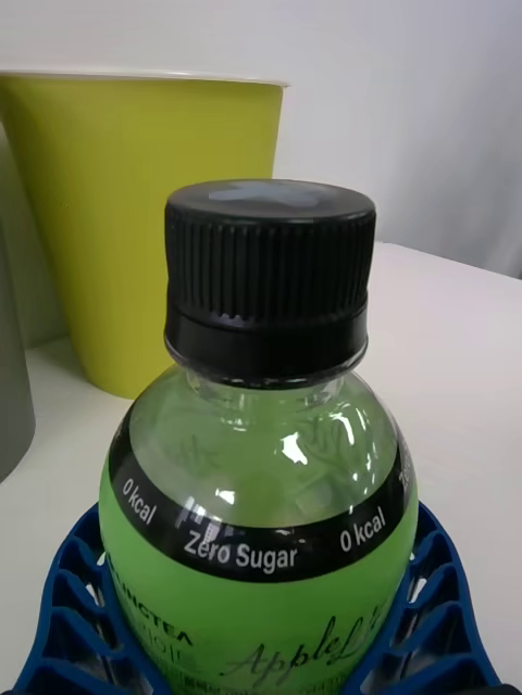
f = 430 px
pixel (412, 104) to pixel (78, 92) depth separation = 43.4cm.
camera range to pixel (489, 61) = 71.7cm.
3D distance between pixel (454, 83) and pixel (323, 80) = 29.5cm.
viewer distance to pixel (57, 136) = 24.5cm.
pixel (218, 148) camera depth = 25.8cm.
